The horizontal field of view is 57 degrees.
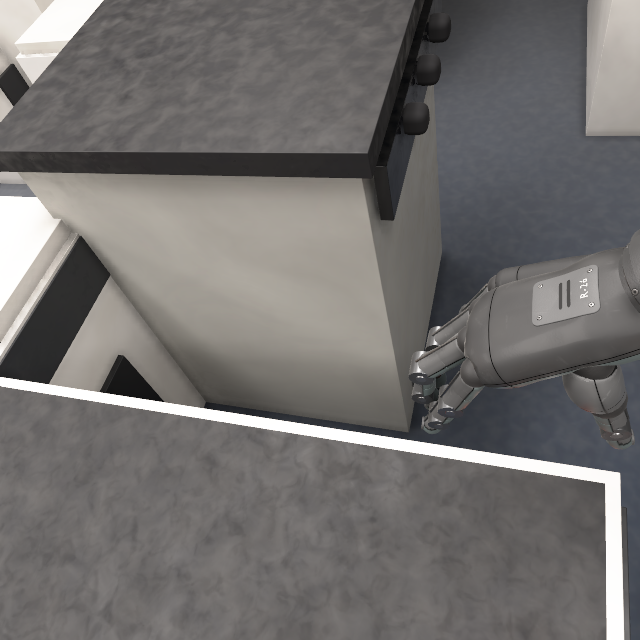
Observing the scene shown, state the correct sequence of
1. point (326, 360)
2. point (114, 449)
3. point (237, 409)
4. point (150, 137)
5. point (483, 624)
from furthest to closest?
point (237, 409)
point (326, 360)
point (150, 137)
point (114, 449)
point (483, 624)

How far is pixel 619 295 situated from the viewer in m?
0.32

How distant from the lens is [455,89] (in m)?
3.12

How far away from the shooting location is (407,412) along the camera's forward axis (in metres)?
1.97

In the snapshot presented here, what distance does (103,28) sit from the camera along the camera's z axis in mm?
1542

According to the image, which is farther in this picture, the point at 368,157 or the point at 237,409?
the point at 237,409

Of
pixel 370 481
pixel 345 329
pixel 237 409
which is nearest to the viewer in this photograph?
pixel 370 481

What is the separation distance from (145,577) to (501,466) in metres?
0.61

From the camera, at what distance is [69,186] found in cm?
137.9

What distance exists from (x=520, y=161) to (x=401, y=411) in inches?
57.26

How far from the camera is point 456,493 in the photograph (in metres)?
0.95

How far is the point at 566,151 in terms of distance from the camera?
268.5cm

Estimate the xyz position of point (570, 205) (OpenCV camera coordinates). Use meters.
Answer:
(1.065, -0.487, 2.494)

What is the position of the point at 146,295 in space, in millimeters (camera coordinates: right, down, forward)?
(-507, -72, 1712)

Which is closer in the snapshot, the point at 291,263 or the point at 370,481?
the point at 370,481

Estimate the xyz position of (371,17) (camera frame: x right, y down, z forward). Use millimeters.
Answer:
(114, -672, 1302)

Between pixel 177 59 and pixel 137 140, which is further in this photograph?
pixel 177 59

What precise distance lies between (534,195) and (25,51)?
2239mm

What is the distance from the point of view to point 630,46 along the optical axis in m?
2.34

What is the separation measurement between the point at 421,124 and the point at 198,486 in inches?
33.76

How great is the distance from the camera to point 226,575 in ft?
3.10

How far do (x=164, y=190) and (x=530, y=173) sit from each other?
1.91 metres

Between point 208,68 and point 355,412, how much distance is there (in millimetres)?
1187
